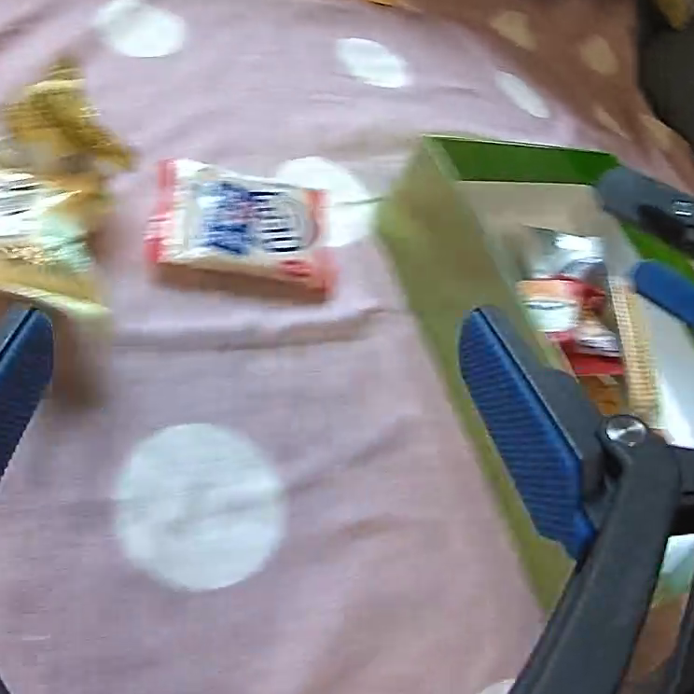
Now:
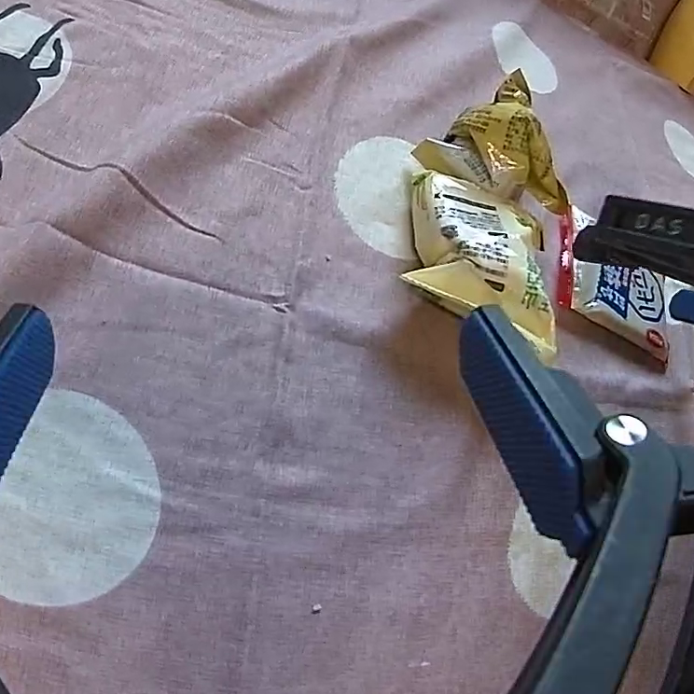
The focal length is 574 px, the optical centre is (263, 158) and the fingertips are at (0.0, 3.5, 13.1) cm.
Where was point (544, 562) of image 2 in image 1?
[164, 528]
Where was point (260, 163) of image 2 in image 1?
out of view
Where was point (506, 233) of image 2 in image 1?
[31, 209]
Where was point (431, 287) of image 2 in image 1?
out of view
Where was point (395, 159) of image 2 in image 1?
out of view
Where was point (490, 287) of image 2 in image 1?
[10, 264]
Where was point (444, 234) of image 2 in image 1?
out of view
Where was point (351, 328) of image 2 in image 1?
out of view
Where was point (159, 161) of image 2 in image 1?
out of view
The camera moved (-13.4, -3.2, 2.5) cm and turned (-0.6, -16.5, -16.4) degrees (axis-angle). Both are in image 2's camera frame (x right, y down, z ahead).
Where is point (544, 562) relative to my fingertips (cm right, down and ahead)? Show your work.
In image 1: (164, 528)
Lens distortion: too large to triangulate
Depth by eye ≈ 16.8 cm
Right of the camera ≈ 11.3 cm
Down from the camera ≈ 16.3 cm
From the fingertips = (right, down, depth) − fingertips = (11.3, 16.3, 16.8) − (0.0, 3.5, 13.1) = (11.3, 12.8, 3.7) cm
Is that point where the fingertips would close? no
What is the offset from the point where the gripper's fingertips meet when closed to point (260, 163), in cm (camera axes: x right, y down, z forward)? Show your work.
In image 1: out of view, so can't triangulate
Depth by eye ≈ 25.0 cm
Right of the camera = (x − centre x) × depth ÷ focal length = (260 − 263) × 25.0 ÷ 574 = -0.1 cm
Down from the camera = (y − centre y) × depth ÷ focal length = (163 − 158) × 25.0 ÷ 574 = 0.2 cm
From the fingertips = (right, down, depth) − fingertips = (-0.1, 0.2, 25.0) − (0.0, 3.5, 13.1) = (-0.1, -3.3, 11.9) cm
Is that point where the fingertips would close? no
